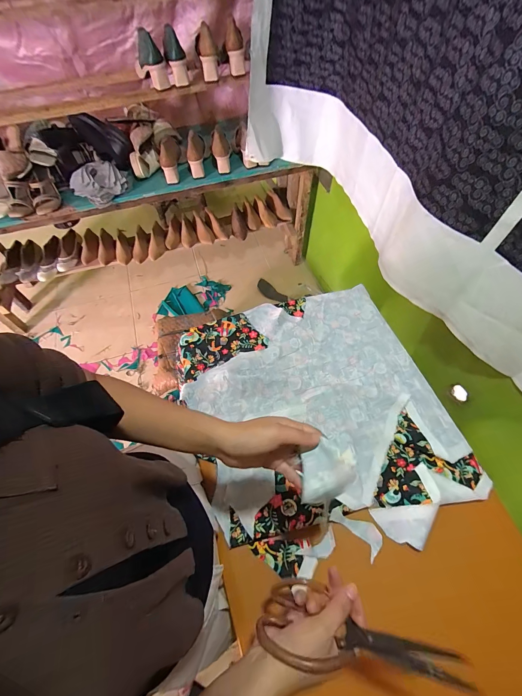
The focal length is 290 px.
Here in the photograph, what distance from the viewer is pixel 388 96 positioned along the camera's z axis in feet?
2.468

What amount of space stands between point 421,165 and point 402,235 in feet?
0.519

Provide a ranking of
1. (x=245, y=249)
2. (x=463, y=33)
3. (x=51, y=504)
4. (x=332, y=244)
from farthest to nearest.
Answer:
(x=245, y=249), (x=332, y=244), (x=463, y=33), (x=51, y=504)

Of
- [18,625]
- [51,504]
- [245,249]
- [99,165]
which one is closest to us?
[18,625]

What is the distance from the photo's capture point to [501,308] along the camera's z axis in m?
0.637

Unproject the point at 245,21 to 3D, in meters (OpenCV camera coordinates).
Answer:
(-0.053, -1.149, 1.025)

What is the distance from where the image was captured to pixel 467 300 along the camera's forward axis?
69.1 centimetres

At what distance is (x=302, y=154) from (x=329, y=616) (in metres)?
1.319

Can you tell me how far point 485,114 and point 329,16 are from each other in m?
0.684

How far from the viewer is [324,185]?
1257 mm

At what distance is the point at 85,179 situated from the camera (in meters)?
1.045

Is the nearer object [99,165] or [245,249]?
[99,165]

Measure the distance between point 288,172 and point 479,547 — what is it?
1.344 m

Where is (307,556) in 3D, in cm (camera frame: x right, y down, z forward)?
(7.4, 33.6, 46.9)

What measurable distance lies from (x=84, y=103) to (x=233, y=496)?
4.311 feet

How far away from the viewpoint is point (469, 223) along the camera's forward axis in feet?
1.975

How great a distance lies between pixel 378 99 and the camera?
0.784m

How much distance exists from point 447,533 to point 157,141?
152.1cm

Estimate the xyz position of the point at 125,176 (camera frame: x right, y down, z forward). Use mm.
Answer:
(-514, -650, 1102)

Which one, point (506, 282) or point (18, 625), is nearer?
point (18, 625)

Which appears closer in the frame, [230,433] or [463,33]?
[230,433]

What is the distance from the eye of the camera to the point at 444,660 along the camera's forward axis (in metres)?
0.276

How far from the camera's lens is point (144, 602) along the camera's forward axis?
22.7cm
